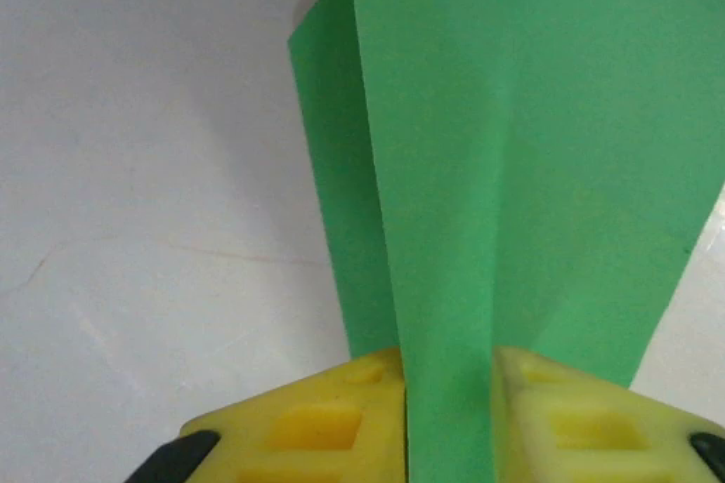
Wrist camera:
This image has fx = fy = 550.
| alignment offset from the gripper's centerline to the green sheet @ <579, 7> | 2.8 cm to the right / 5.1 cm up. |
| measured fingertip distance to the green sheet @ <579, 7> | 8.2 cm. |
